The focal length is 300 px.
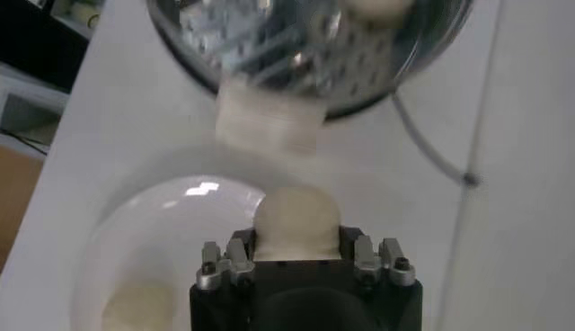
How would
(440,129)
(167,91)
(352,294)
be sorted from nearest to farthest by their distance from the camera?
1. (352,294)
2. (167,91)
3. (440,129)

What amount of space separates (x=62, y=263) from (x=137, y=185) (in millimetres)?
136

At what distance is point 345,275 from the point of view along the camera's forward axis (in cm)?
15.6

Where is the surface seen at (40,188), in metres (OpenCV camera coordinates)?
(-0.328, 0.023, 0.386)

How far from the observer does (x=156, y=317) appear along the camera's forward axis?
1.242ft

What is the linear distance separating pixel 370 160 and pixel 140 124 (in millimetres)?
338

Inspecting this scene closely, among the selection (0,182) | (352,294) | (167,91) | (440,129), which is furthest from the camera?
(0,182)

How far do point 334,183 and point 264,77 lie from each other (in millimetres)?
209

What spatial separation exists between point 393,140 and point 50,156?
1.595 ft

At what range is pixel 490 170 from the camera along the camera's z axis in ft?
1.444

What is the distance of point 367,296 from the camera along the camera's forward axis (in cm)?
14.3

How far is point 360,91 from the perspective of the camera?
297 millimetres

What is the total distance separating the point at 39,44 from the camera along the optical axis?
0.735 m

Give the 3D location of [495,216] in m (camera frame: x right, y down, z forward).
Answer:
(0.286, 0.063, 0.407)

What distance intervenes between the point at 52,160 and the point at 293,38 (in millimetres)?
355

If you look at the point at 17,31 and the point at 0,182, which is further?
the point at 0,182

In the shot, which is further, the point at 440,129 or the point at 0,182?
the point at 0,182

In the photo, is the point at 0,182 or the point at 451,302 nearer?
the point at 451,302

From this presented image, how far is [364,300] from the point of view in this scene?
139 millimetres

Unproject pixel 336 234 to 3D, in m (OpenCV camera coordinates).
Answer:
(0.036, 0.048, 0.225)

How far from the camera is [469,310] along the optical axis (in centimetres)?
41.5

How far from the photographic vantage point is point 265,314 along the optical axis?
0.127m

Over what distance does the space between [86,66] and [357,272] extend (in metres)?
0.452
